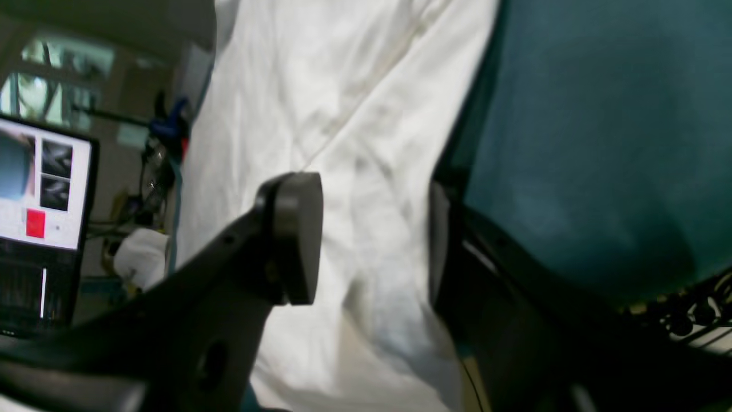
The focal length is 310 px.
how far pixel [625, 186] from pixel [648, 169]
(Unit: cm)
Roughly 0.9cm.
the depth at pixel [652, 166]? (Unit: cm)
It's 9.2cm away.
Tell me how far into the scene pixel [625, 186] sits, measured from the camera. (Unit: cm)
Depth: 9.2cm.
From the camera, how far is pixel [648, 169]? (Unit: cm)
About 9.2cm from the camera.
How far does the camera sit from pixel [643, 130]? (Unit: cm)
Looks like 9.4cm.
